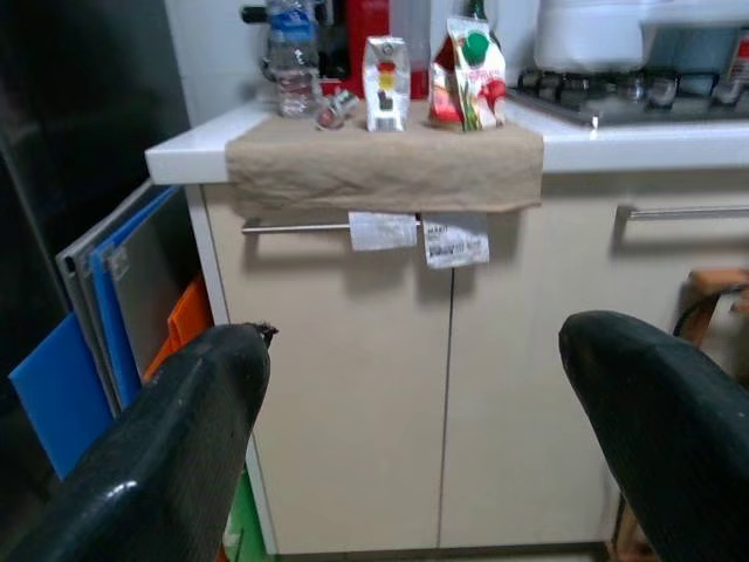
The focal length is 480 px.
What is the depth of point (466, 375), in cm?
64.6
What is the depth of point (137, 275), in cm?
51.1
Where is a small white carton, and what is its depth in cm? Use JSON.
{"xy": [386, 82], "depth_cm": 52.8}
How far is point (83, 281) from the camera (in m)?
0.46
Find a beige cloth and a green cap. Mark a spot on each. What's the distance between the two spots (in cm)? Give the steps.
Beige cloth: pixel (386, 163), depth ≈ 49.1 cm
Green cap: pixel (475, 48), depth ≈ 51.2 cm
Offset in the image plane ≈ 16.0 cm
Depth offset = 51.2 − 49.1 = 2.1 cm
Straight-line distance = √(offset in the image plane² + depth offset²) = √(16.0² + 2.1²) = 16.1 cm
